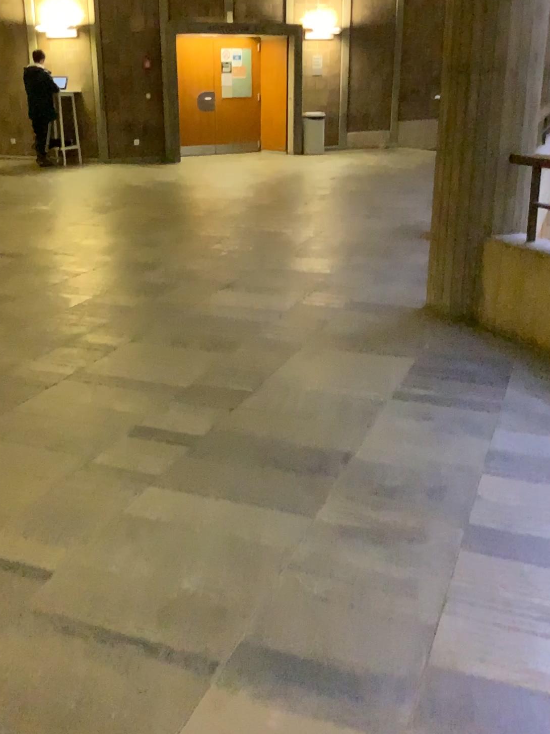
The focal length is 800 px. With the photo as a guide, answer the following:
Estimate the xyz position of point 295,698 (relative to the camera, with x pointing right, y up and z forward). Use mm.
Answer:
(45, -747, 1853)

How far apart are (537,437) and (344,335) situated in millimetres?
1419

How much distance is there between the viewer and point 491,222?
441 cm

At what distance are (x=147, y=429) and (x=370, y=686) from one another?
1598 mm

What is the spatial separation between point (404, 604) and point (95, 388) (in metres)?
1.92

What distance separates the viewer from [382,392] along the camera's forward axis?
143 inches

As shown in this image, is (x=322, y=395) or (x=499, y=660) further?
(x=322, y=395)

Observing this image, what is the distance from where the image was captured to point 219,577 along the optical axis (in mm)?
2302

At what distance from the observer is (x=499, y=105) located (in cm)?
421

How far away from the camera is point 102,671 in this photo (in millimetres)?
1925

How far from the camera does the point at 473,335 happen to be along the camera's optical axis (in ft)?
14.6

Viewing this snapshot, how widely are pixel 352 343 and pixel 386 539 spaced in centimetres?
189

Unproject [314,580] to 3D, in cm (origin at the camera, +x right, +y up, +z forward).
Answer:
(11, -60, 229)

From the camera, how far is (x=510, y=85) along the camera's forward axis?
4.20 metres

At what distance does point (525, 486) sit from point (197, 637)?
1.33 meters

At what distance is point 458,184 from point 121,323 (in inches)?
81.9

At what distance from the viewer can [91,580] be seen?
2276mm

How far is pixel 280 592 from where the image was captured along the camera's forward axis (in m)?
2.24

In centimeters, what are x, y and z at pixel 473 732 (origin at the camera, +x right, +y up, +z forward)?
(42, -78, 177)
